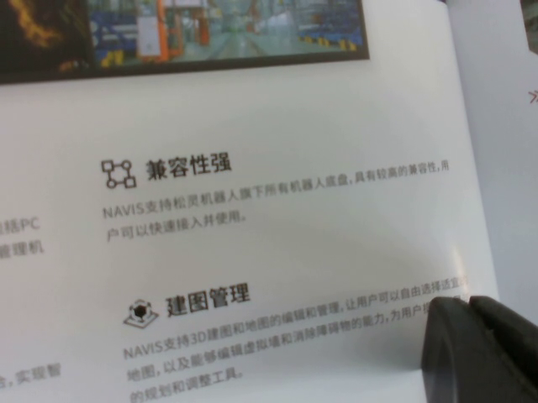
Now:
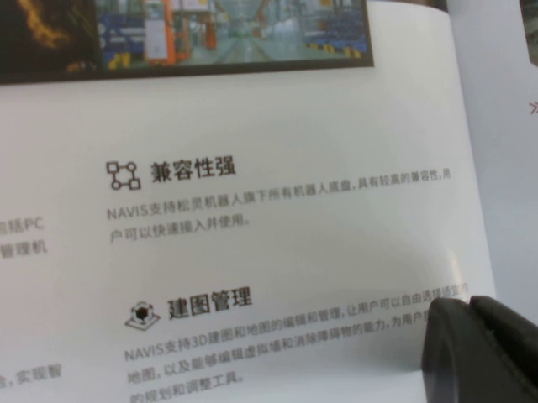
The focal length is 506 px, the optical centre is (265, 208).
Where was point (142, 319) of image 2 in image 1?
[140, 317]
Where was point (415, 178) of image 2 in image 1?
[413, 171]
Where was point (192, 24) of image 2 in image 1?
[184, 20]
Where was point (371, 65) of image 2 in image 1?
[367, 57]
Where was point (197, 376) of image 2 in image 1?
[197, 373]
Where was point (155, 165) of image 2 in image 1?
[150, 163]
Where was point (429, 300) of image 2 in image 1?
[429, 295]
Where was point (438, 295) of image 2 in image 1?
[437, 290]
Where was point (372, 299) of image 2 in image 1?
[371, 293]
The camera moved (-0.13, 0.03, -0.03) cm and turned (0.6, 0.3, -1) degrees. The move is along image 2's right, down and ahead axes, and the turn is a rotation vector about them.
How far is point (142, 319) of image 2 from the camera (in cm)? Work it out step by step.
Match in image 1: (140, 317)
Lens distortion: small
With the camera's turn undone = (140, 317) rotated by (-0.6, -0.3, 1) degrees = (135, 320)
Shift in x = 135 − 142 = -7 px, too small to triangulate
Estimated depth ≈ 10.0 cm
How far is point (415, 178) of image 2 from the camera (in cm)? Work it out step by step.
Match in image 1: (413, 171)
Lens distortion: small
With the camera's turn undone = (413, 171) rotated by (-0.6, -0.3, 1) degrees = (411, 179)
Shift in x = 411 − 415 = -4 px, too small to triangulate
Estimated depth ≈ 12.1 cm
